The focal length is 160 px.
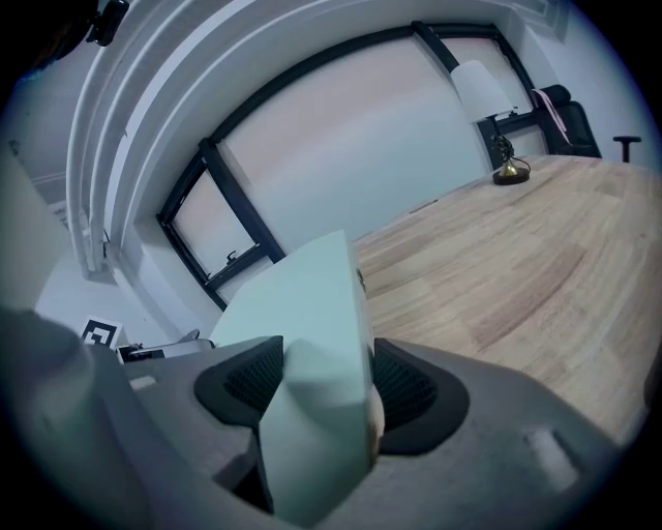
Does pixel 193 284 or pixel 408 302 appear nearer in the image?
pixel 408 302

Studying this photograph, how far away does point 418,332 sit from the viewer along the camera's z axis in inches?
6.35

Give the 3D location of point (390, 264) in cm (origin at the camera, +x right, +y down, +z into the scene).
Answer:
(12.6, 0.3, 31.6)

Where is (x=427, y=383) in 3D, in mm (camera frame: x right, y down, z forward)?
(36, 45, 44)

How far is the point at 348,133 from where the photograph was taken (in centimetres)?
69.7

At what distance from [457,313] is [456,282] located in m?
0.06

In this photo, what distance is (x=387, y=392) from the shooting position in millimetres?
67

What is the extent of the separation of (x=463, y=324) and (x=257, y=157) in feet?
3.75

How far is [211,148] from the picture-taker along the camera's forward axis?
72.0 centimetres

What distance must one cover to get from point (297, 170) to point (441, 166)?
824 millimetres

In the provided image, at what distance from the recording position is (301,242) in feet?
3.31

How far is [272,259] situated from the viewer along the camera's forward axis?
993mm

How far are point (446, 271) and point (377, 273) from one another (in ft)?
0.44

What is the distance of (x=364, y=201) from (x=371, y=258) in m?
0.58

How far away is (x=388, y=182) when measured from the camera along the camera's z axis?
2.575 feet

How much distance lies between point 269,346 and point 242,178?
1121 millimetres

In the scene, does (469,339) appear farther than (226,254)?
No

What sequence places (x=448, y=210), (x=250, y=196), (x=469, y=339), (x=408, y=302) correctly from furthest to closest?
(x=250, y=196) > (x=448, y=210) > (x=408, y=302) > (x=469, y=339)

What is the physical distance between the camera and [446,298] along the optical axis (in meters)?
0.17

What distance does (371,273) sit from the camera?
0.33 m

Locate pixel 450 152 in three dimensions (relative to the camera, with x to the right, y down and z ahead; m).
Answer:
(0.680, -0.627, 0.648)

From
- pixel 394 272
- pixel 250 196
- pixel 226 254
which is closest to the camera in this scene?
pixel 394 272

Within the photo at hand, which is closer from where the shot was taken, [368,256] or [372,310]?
[372,310]
